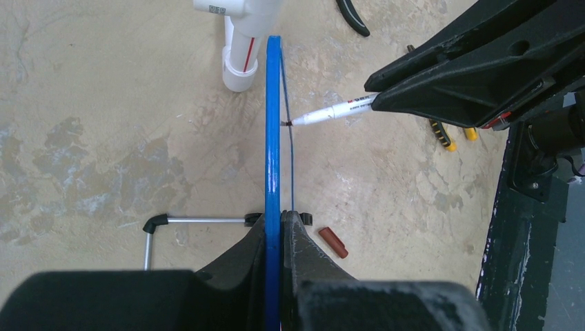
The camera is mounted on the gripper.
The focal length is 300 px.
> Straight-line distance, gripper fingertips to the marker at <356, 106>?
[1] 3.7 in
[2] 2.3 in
1
